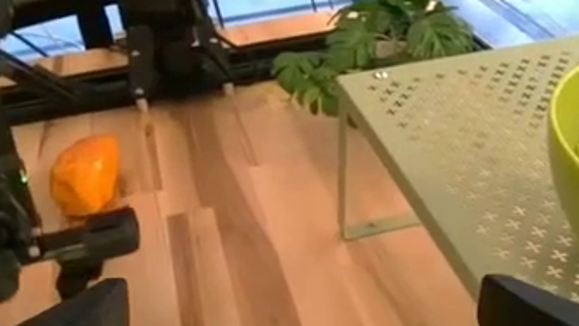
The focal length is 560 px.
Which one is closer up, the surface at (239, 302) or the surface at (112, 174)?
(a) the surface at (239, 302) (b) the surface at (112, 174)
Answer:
(a) the surface at (239, 302)
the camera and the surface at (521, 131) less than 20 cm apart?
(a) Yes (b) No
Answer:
(b) No
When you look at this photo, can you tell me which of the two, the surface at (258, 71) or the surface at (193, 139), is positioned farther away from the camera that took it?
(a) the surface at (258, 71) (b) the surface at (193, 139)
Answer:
(a) the surface at (258, 71)
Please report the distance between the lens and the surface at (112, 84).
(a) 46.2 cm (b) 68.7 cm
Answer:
(b) 68.7 cm
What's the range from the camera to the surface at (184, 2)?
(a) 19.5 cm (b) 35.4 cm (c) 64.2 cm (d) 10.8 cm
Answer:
(c) 64.2 cm
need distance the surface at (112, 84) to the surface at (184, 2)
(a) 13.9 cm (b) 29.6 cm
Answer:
(a) 13.9 cm
